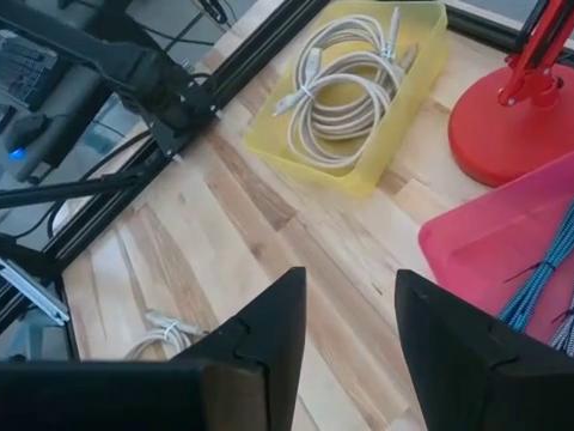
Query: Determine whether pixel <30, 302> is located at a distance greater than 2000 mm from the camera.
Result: No
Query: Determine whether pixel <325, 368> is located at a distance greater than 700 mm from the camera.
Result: No
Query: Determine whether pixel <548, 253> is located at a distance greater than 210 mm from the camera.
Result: Yes
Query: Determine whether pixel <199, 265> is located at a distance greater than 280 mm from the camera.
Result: Yes
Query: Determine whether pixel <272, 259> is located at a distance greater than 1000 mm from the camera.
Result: No
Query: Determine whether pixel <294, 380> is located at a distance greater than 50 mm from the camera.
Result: Yes
